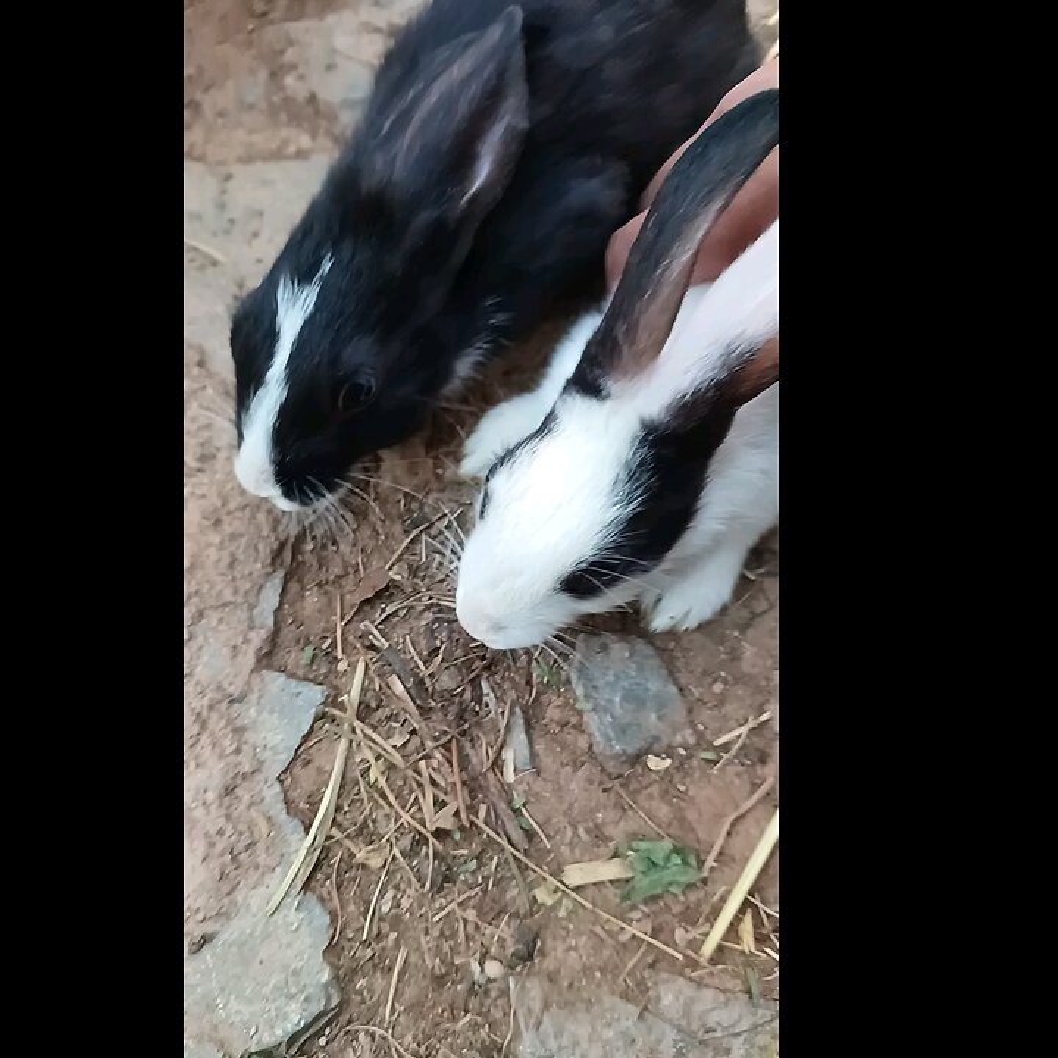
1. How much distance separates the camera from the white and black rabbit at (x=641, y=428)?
28.3 cm.
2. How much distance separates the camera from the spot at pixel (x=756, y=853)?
29.5 cm.
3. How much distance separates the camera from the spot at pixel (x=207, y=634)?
31.5 cm.
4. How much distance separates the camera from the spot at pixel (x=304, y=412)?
31.1 cm.
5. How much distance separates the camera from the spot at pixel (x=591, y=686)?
31.2 cm.
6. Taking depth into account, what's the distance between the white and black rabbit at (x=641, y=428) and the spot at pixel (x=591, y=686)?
7.0 cm.
